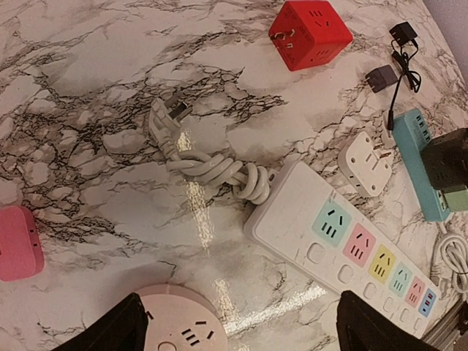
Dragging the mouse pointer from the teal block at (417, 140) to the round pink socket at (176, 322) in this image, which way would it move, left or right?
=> left
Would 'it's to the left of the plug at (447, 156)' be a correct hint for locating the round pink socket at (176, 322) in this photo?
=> yes
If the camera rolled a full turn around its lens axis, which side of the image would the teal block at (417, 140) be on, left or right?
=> right
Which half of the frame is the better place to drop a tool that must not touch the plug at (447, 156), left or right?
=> left
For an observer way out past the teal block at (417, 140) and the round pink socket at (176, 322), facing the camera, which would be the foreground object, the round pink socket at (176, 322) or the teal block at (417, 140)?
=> the teal block
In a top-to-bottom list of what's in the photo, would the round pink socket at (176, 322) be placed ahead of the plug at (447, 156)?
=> no
